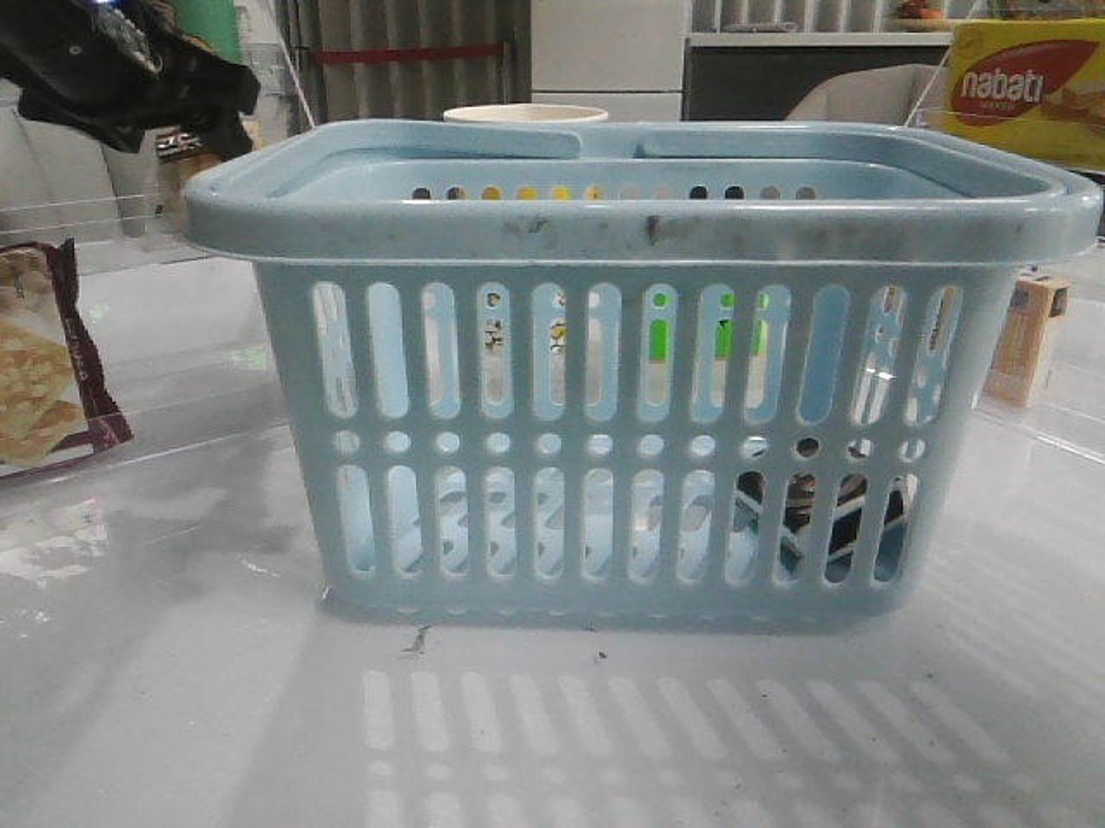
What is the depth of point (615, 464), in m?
0.32
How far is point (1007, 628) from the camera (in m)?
0.36
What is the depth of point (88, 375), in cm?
49.4
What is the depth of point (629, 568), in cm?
34.2
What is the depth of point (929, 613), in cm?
37.0
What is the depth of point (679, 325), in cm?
29.2
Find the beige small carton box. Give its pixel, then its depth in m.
(1043, 301), 0.523 m
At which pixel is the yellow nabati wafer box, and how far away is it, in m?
(1038, 88), 0.582 m
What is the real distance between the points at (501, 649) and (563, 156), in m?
0.26
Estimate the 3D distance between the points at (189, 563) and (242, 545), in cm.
2.5
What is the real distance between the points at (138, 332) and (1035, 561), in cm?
66.9
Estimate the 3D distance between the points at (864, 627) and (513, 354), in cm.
19.3
